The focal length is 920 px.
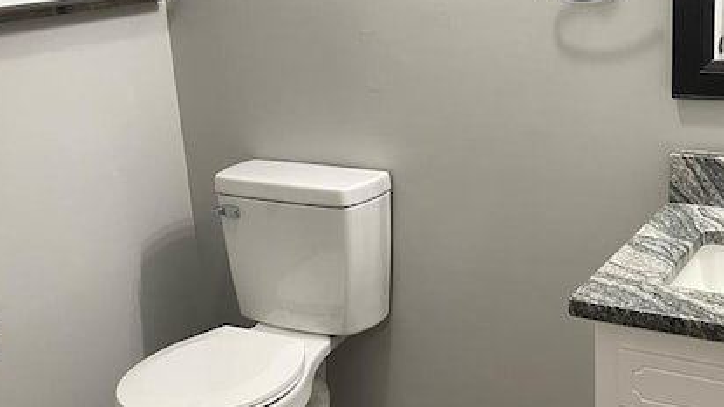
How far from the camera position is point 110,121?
236 cm

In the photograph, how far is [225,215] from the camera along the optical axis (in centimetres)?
233

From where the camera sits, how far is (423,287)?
2.27m

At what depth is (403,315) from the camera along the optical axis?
233 cm

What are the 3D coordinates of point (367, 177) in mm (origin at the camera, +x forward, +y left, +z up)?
(2206, -13, 63)

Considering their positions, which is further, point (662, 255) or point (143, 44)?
point (143, 44)

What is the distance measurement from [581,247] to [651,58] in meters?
0.44

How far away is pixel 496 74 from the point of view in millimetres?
2006

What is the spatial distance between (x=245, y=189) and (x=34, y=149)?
492 mm

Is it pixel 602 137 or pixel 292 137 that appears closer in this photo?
pixel 602 137

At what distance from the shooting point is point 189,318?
267 cm

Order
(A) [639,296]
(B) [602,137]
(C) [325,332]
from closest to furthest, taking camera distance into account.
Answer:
(A) [639,296], (B) [602,137], (C) [325,332]

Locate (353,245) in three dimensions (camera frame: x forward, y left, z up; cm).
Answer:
(218, 2, -10)

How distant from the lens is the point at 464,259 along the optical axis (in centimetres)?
218

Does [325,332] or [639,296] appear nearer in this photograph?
[639,296]

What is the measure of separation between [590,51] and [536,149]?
0.25 meters

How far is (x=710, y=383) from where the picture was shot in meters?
1.37

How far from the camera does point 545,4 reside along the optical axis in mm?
1903

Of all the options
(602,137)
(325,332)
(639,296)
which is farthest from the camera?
(325,332)

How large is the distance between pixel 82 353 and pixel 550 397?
1.16 meters

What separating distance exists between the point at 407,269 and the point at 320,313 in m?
0.24

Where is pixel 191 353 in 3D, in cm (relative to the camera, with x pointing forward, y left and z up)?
(214, 39, -34)

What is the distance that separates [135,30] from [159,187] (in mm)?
424
